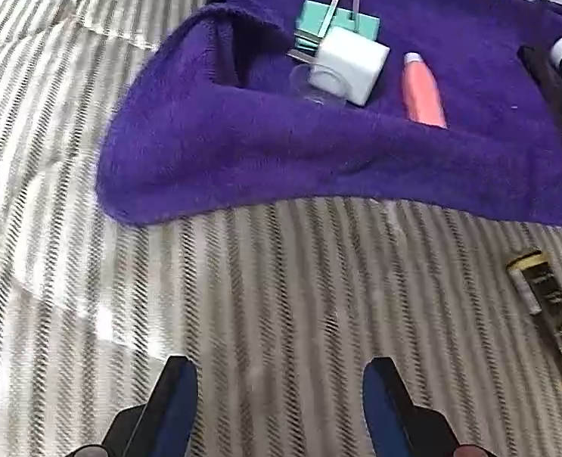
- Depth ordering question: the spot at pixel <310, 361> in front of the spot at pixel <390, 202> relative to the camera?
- Yes
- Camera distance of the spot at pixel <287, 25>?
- About 24.4 cm
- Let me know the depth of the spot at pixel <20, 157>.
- About 16.3 cm
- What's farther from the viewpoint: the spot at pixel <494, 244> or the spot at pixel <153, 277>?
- The spot at pixel <494, 244>
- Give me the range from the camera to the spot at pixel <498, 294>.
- About 17.9 cm
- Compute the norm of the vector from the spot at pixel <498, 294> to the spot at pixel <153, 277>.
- About 13.7 cm
